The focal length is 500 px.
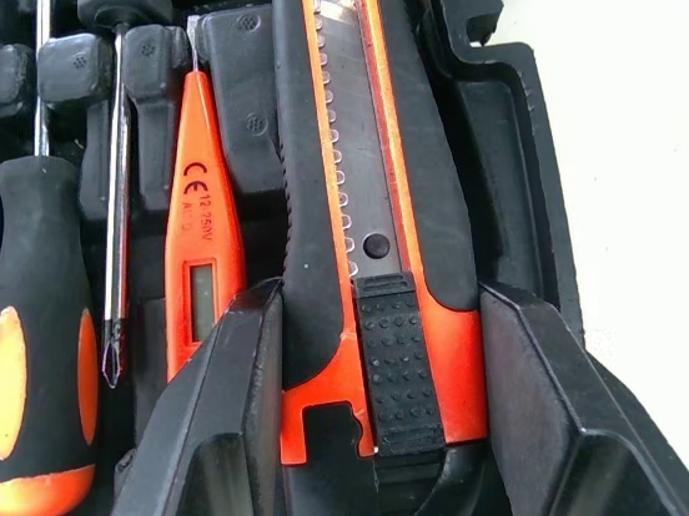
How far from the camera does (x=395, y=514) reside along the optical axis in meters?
0.087

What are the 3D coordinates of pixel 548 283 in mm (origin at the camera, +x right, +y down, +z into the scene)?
(38, 5, 93)

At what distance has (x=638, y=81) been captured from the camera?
5.31 inches

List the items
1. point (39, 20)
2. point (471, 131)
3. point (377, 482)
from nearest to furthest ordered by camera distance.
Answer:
1. point (377, 482)
2. point (471, 131)
3. point (39, 20)

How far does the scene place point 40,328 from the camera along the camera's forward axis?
4.06 inches

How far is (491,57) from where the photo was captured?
108 mm

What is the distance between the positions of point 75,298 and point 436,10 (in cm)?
10.6

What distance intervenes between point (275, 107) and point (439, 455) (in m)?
0.081

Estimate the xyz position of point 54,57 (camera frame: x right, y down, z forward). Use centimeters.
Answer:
(-7.4, -5.1, 12.5)

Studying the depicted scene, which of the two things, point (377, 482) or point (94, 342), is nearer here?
point (377, 482)

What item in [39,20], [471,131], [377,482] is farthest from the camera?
[39,20]

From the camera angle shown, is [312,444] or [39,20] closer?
[312,444]

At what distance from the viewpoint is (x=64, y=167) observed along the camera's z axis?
0.389 feet

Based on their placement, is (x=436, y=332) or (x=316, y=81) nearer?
(x=436, y=332)

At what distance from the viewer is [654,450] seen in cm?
5.9

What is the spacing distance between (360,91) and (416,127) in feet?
0.054

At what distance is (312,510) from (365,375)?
0.083 ft

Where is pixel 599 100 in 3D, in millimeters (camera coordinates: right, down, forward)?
(69, -43, 134)

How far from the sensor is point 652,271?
121 millimetres

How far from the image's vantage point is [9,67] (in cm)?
12.7

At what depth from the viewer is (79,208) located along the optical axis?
4.65 inches

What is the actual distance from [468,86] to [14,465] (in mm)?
123

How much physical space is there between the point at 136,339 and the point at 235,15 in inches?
3.21
